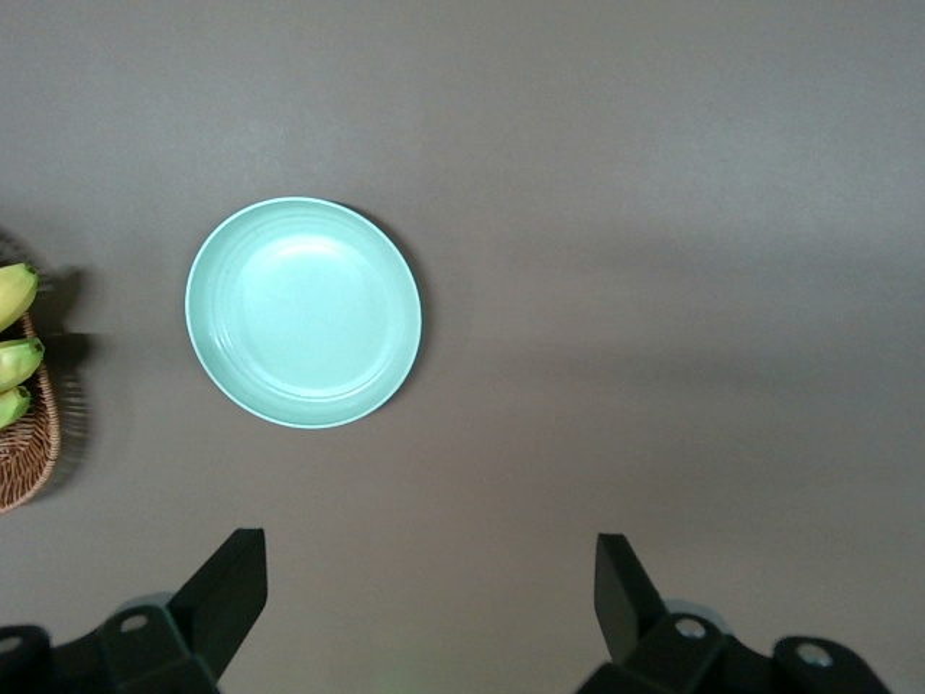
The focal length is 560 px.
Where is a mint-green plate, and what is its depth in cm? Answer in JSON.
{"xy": [304, 302], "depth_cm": 48.8}
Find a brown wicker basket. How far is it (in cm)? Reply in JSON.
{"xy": [31, 441], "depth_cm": 51.5}
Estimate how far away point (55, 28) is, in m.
0.434
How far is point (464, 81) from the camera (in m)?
0.445
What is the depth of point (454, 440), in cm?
52.7
